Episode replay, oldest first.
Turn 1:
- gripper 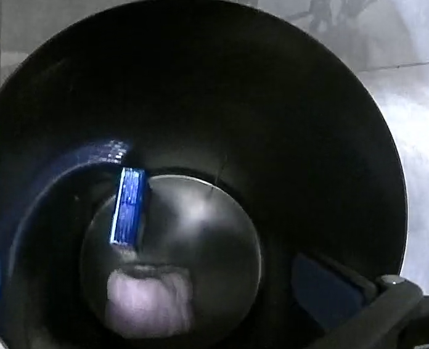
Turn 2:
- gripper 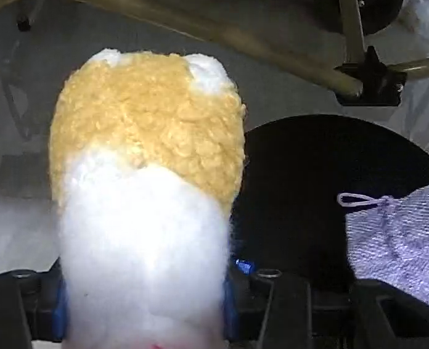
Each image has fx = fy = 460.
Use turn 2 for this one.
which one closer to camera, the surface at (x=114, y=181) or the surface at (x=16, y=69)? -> The surface at (x=114, y=181).
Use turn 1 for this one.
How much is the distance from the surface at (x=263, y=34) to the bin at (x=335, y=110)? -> Approx. 6.0 cm.
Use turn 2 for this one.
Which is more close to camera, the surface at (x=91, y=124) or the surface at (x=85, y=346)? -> The surface at (x=85, y=346).
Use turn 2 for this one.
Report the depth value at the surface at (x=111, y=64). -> Approx. 12.8 cm.
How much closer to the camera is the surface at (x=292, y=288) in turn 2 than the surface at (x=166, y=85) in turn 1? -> 20.1 cm.
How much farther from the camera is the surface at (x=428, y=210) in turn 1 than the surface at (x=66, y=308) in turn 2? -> 42.7 cm.
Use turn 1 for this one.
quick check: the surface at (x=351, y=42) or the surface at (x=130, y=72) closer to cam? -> The surface at (x=130, y=72).
